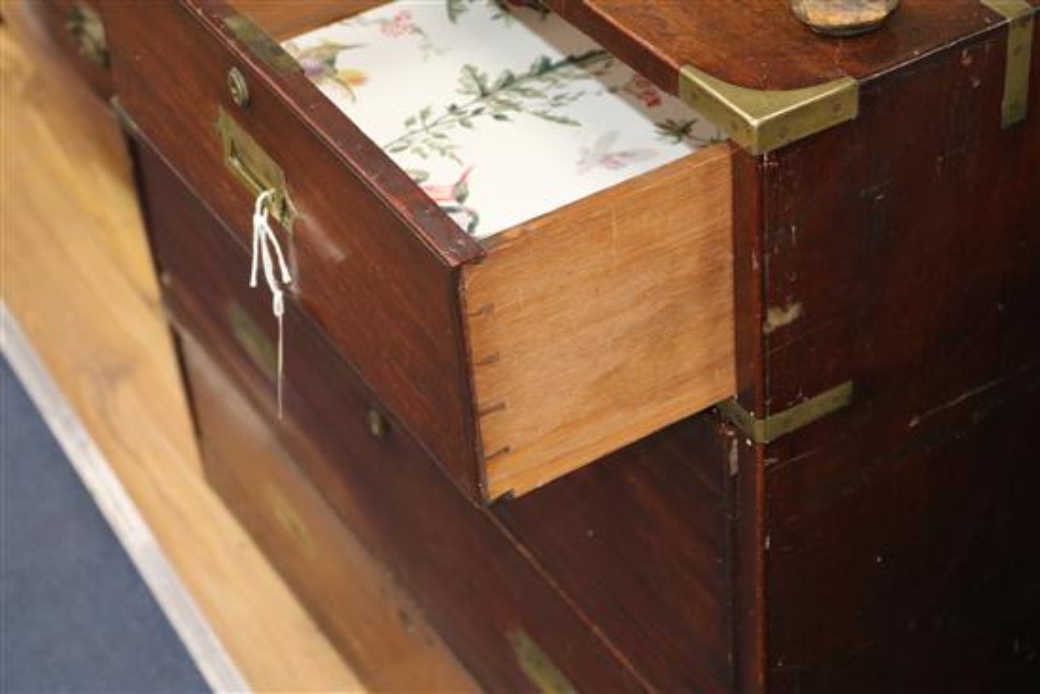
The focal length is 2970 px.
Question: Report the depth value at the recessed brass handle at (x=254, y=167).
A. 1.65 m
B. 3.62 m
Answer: A.

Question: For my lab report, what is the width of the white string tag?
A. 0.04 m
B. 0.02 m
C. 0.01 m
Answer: B.

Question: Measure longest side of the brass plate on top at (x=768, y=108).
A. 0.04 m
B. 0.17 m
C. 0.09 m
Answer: C.

